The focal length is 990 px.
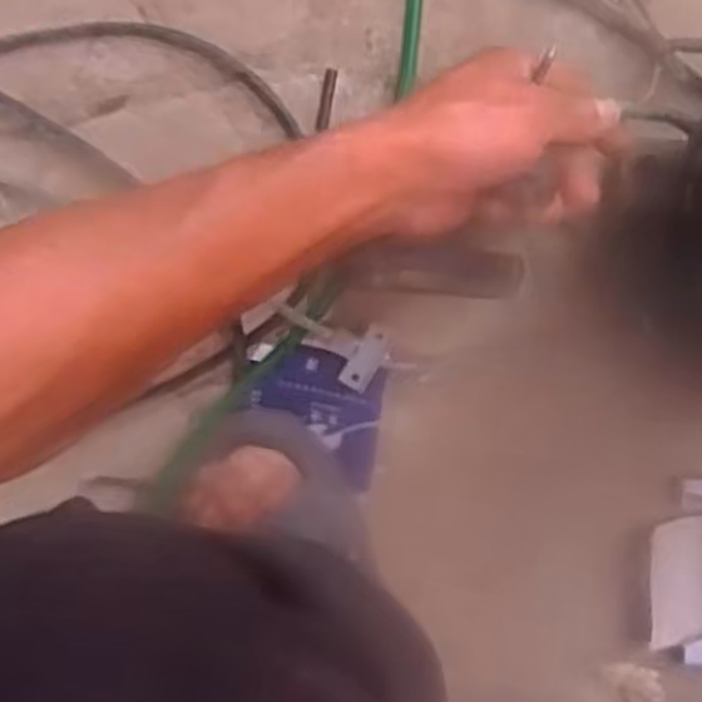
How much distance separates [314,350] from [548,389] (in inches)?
5.90

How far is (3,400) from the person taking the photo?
0.352m

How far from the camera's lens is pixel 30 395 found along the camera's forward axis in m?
0.356

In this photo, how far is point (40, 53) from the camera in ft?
1.919

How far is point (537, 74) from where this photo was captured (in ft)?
1.493

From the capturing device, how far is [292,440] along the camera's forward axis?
610 mm

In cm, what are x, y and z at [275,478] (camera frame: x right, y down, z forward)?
(-4.2, 7.4, 60.6)

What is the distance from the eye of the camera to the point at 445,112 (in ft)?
1.399

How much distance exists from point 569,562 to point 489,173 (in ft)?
0.968

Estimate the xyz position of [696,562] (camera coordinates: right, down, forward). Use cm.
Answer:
(20.3, 12.2, 56.9)

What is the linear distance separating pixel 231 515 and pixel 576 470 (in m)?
0.213

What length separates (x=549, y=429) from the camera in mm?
623

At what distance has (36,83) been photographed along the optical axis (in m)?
0.588

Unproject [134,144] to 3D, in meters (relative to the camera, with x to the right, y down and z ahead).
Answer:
(-0.126, -0.124, 0.597)

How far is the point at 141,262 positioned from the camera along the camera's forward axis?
0.372 m

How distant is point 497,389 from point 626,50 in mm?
223
